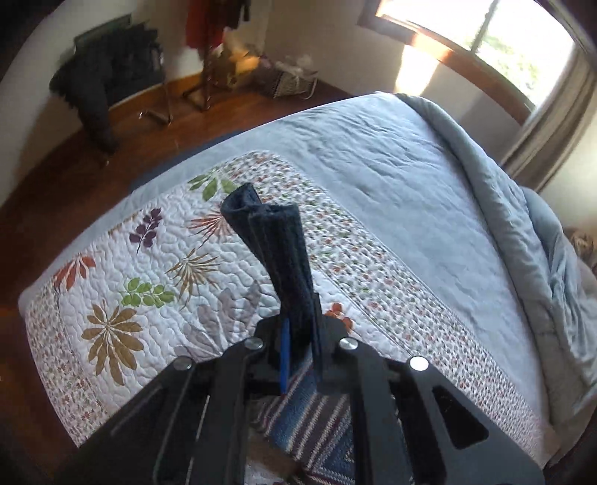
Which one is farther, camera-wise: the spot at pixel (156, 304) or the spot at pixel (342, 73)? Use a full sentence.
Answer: Of the pair the spot at pixel (156, 304) and the spot at pixel (342, 73), the one farther out is the spot at pixel (342, 73).
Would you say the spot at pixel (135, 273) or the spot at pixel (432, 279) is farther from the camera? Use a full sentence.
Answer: Of the spot at pixel (135, 273) and the spot at pixel (432, 279), the more remote from the camera is the spot at pixel (432, 279).
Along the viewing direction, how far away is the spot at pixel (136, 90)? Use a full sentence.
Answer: From the lens, the spot at pixel (136, 90) is about 824 mm away.
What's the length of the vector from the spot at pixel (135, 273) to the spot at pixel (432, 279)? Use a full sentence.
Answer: Taking depth into account, the spot at pixel (135, 273) and the spot at pixel (432, 279) are 616 mm apart.
